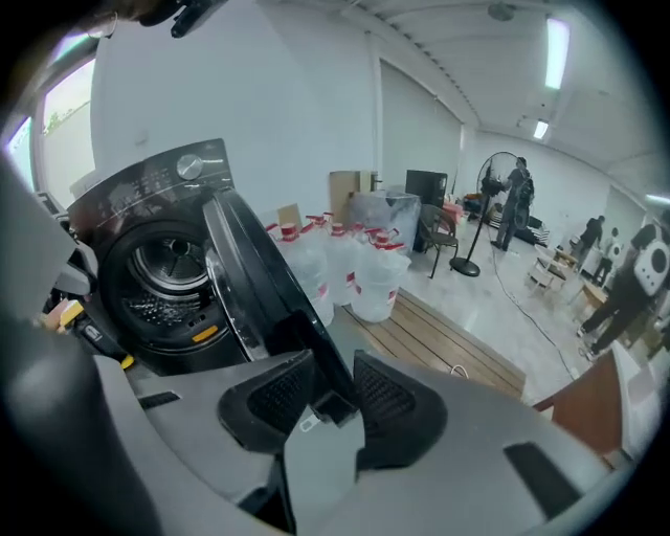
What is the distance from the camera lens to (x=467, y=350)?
0.739 m

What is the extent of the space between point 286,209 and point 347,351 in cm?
113.0

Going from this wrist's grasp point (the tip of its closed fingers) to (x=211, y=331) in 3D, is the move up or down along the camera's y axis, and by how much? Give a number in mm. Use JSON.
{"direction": "down", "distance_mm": 186}

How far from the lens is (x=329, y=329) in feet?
2.657

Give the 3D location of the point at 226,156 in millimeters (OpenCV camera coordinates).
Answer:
(-299, -311, 329)

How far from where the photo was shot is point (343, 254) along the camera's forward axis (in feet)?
2.877

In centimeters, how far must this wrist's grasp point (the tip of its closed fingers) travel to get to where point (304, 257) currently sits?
55.2

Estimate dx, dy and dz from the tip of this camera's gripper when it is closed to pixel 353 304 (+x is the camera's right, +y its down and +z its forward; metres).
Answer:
(0.129, 0.179, 0.886)

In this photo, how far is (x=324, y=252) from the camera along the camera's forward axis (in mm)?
735

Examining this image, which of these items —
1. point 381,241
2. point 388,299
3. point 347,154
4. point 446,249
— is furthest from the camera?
point 446,249

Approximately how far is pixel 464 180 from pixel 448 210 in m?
3.118

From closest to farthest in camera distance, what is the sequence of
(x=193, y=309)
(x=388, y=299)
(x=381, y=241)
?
(x=193, y=309)
(x=381, y=241)
(x=388, y=299)

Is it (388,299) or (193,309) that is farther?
(388,299)

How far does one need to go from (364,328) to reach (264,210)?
1.135 metres

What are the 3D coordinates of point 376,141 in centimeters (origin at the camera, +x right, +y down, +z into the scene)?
(45.6, -137.8, 140.2)

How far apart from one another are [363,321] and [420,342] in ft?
1.197

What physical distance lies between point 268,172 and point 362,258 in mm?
956

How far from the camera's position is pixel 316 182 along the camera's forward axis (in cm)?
129.5

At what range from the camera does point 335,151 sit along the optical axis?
4.061ft

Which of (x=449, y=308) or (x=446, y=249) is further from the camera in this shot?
(x=446, y=249)

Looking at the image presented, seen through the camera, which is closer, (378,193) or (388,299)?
(388,299)

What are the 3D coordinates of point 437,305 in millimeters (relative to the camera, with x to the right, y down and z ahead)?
(952, 342, 1281)

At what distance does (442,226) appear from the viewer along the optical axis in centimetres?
225.4

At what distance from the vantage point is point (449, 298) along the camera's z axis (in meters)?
1.328

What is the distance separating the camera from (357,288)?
88.3 centimetres

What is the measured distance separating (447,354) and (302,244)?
1001mm

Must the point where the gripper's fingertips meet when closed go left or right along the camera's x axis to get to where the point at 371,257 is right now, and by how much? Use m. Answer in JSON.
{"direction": "right", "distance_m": 0.192}
